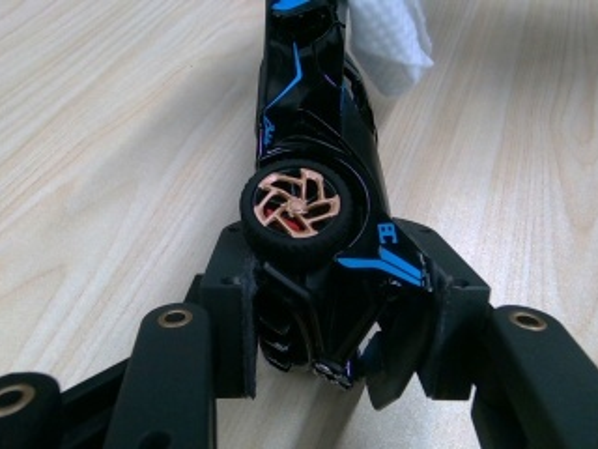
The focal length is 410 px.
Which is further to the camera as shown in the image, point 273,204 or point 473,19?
point 473,19

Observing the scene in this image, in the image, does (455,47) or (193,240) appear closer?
(193,240)

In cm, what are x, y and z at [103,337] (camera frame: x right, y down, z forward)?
(-6.2, 3.6, 12.6)

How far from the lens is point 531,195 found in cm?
16.7

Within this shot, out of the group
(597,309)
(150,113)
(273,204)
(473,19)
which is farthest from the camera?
(473,19)

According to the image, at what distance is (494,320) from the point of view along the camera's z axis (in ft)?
0.23

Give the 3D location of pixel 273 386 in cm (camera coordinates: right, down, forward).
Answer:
(-0.8, 4.9, 12.2)

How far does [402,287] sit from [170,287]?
0.09 m

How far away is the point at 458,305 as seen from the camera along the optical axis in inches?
2.80

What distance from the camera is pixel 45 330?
0.13 meters

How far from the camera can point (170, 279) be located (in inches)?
5.44

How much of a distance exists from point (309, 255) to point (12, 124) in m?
0.17

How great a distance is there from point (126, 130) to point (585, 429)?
0.18 meters

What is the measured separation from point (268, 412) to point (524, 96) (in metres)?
0.19

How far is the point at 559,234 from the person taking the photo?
0.16 metres

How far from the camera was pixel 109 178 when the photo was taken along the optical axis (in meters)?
0.16

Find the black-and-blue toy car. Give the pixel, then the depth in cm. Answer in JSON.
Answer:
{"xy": [314, 188], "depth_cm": 7.8}

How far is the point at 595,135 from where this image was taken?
188 mm
